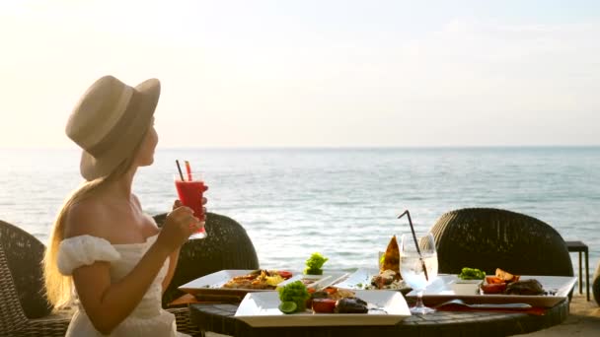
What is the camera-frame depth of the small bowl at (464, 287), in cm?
264.8
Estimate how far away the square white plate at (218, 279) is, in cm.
272.3
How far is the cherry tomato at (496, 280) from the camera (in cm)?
264.6
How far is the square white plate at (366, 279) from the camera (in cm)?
286.5
